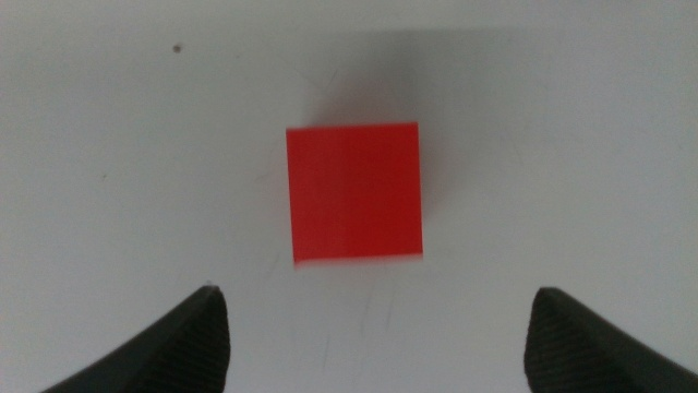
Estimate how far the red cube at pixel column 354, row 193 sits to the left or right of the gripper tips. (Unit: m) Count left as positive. 0.004
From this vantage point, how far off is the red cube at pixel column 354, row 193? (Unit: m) 0.174
